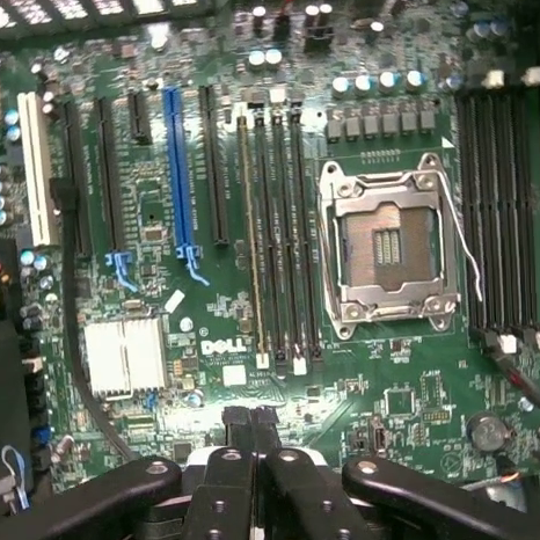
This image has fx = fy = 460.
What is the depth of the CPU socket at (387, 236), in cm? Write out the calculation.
Physical span ≈ 8.4 cm
Edges: (382, 173), (394, 318)
Apparent span = √((394 − 382)² + (318 − 173)²) = 145 px
Depth = focal length × physical span / apparent span = 460 × 8.4 / 145 = 26.6 cm
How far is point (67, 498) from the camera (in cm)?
8.7
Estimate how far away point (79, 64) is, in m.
0.268
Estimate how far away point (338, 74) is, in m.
0.261
